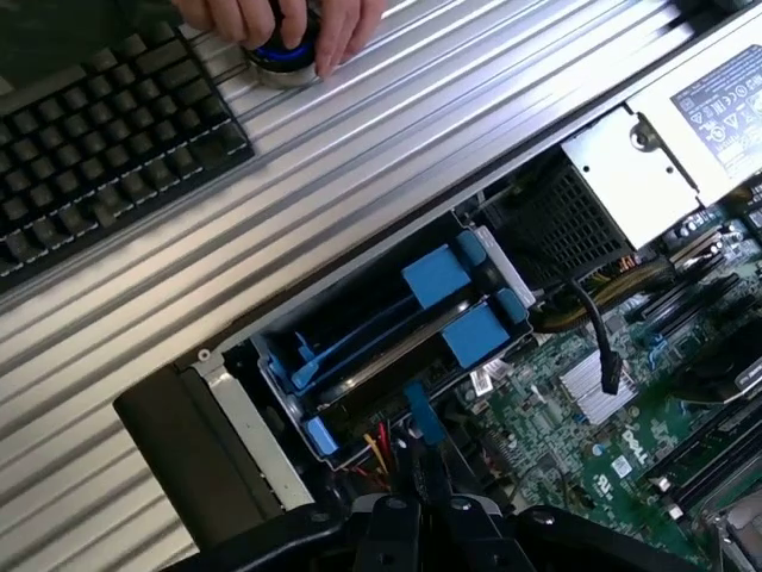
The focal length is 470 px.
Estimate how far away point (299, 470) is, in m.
0.195
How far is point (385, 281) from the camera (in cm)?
25.8
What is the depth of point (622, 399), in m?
0.346
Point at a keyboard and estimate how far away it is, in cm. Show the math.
Pixel: (110, 148)
Edges: (55, 91), (129, 225)
Span in the image = √((129 - 55)² + (225 - 91)²) = 153 px
Real span ≈ 11.1 cm
Distance from the camera = focal length · real span / span in the image = 470 · 11.1 / 153 = 34.1 cm
